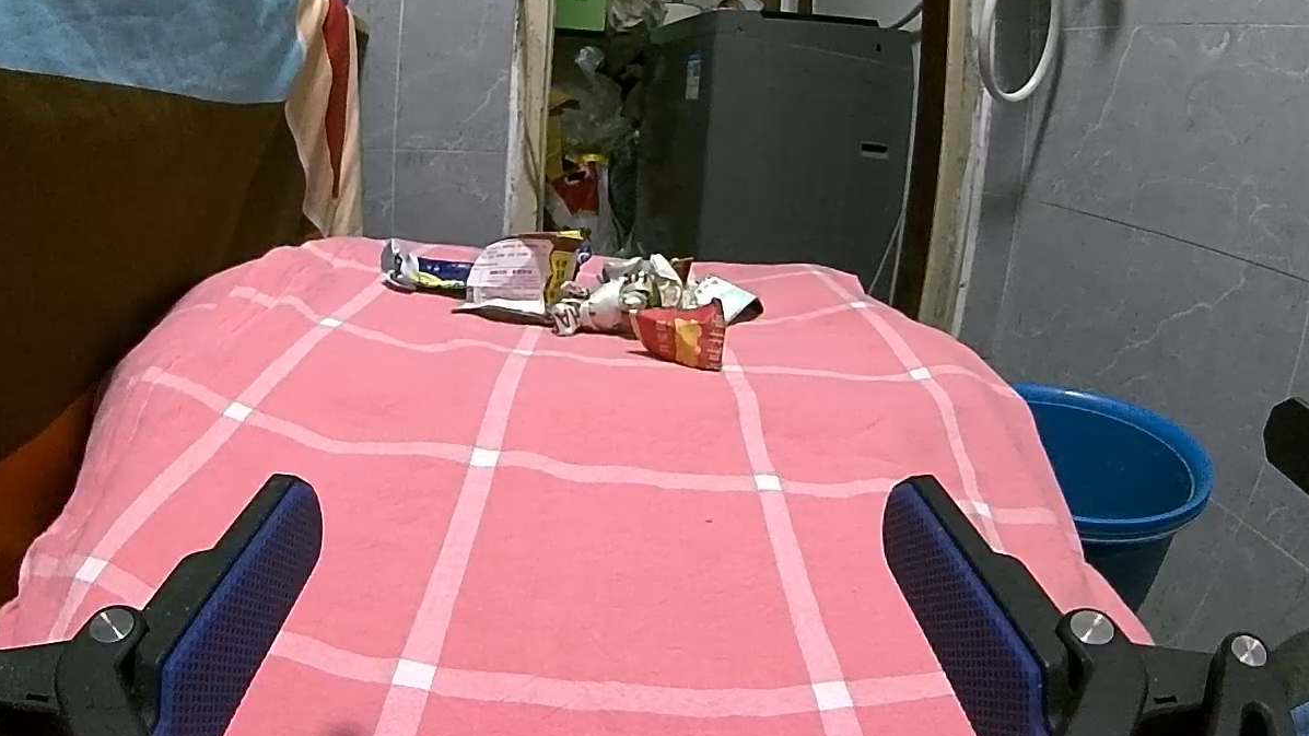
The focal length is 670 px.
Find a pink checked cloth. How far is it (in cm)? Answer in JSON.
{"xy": [600, 689], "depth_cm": 14.6}
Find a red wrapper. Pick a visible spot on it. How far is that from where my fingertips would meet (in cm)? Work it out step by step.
Where the fingertips would meet: at (594, 463), depth ≈ 13.1 cm
Red wrapper: at (691, 338), depth ≈ 33.4 cm
Ahead = object depth - fingertip depth = 33.4 - 13.1 = 20.3 cm
Right of the fingertips ≈ 4.8 cm
Down from the fingertips ≈ -1.0 cm
Distance = √(ahead² + right² + down²) = √(20.3² + 4.8² + (-1.0)²) = 20.9 cm
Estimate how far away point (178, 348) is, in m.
0.275
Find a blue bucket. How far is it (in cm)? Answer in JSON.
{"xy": [1135, 477], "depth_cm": 43.5}
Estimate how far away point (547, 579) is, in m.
0.185
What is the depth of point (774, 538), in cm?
20.9
